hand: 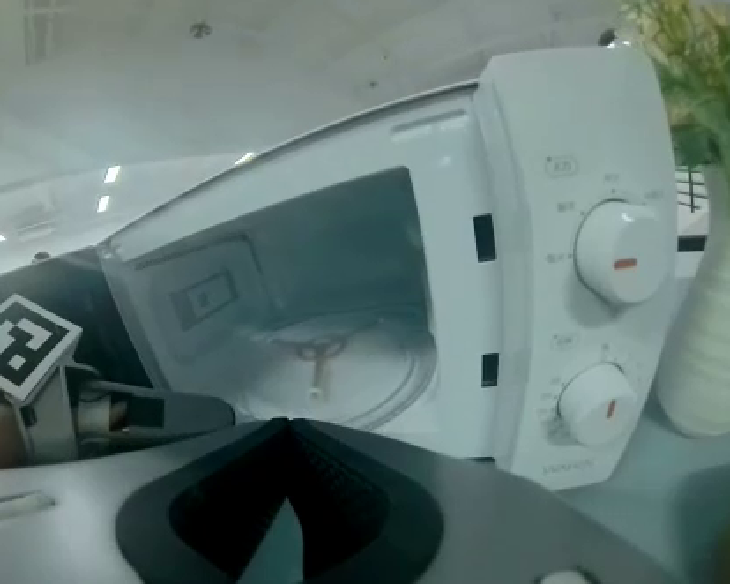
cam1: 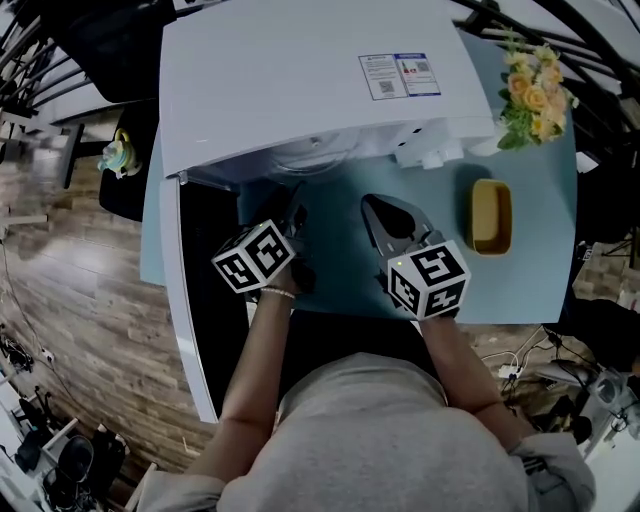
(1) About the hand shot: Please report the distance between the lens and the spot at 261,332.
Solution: 419 millimeters
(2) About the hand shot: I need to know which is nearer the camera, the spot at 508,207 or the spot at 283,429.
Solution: the spot at 283,429
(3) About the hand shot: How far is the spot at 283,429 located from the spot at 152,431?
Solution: 103 millimeters
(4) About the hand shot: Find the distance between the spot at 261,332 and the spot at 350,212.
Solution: 242 millimeters
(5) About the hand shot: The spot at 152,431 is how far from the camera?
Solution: 116 millimeters
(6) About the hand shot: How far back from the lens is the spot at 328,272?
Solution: 442 millimeters
